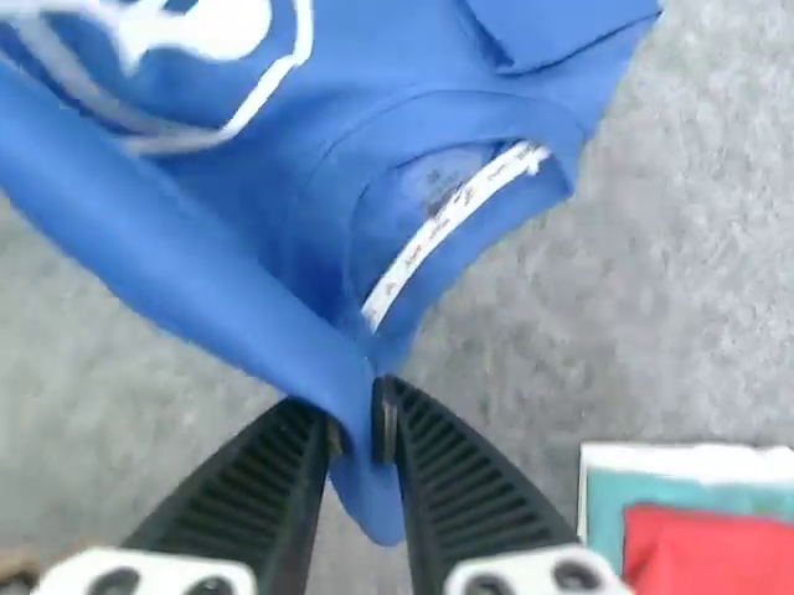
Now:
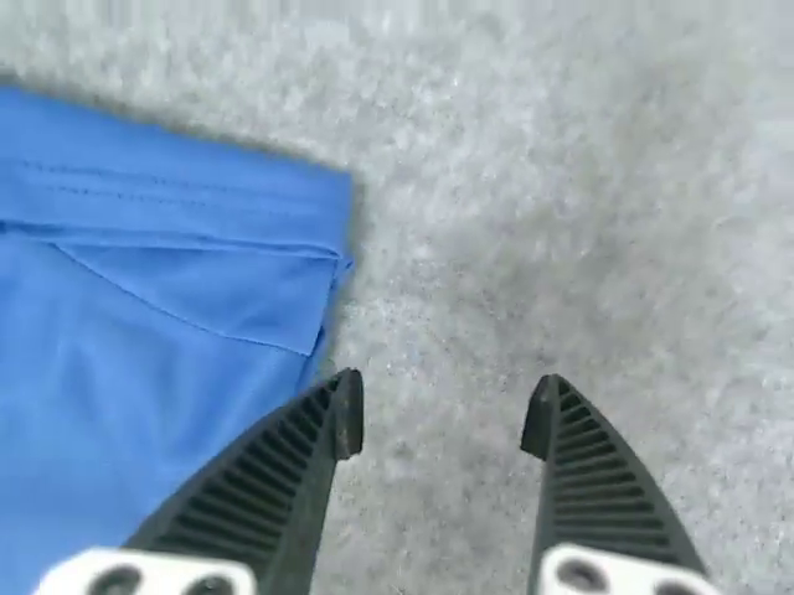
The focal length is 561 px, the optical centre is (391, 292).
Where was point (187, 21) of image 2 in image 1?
out of view
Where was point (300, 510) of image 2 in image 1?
on the gripper
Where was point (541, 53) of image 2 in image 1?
out of view
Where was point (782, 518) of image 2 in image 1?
out of view
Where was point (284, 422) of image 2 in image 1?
on the gripper
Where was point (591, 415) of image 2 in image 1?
on the gripper
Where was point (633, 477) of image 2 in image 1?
on the gripper
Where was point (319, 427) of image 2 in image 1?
on the gripper
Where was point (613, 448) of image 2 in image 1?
on the gripper
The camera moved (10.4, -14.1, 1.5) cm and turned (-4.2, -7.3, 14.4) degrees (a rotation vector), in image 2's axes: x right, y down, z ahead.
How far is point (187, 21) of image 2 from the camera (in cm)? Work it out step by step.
Same point in image 1: out of view, so can't triangulate
Depth ≈ 17.9 cm
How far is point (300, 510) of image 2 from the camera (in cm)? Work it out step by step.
Same point in image 1: it moves with the camera, so can't triangulate
Depth ≈ 9.3 cm
